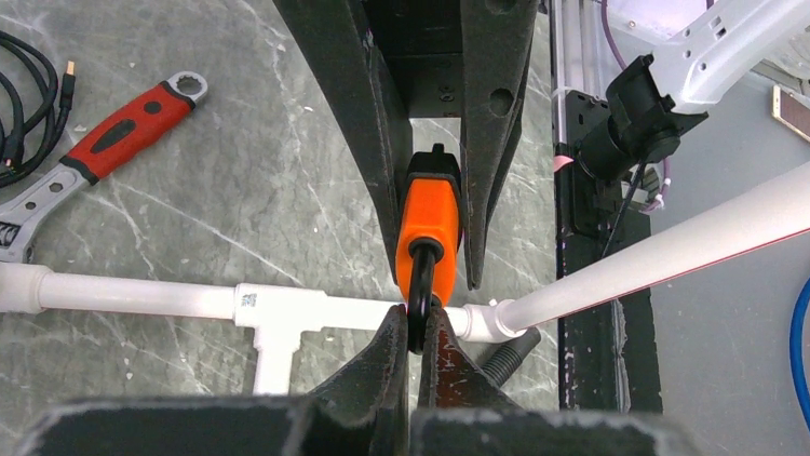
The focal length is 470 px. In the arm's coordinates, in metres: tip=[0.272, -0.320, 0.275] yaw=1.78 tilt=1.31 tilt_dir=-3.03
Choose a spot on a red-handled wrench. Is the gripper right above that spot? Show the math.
Red-handled wrench: at (130, 130)
Where the gripper would land: (330, 403)
Gap right in the picture: about -0.185 m
Gap up in the picture: about 0.202 m
Picture right, in the arm's axes = (cos(yaw), sin(yaw)) = (cos(1.78), sin(1.78)) = (-0.208, 0.978)
Picture up, in the arm's axes = (-sin(yaw), cos(yaw)) = (-0.978, -0.208)
Move = gap right * picture right + gap up * picture up = -0.185 * (-0.208, 0.978) + 0.202 * (-0.978, -0.208) = (-0.159, -0.223) m
Target = tip + move = (0.272, -0.320) + (-0.159, -0.223) = (0.113, -0.543) m
Length of the move = sqrt((-0.159)^2 + (-0.223)^2) = 0.274 m
Lined up (within 0.02 m)? 0.274 >= 0.02, so no
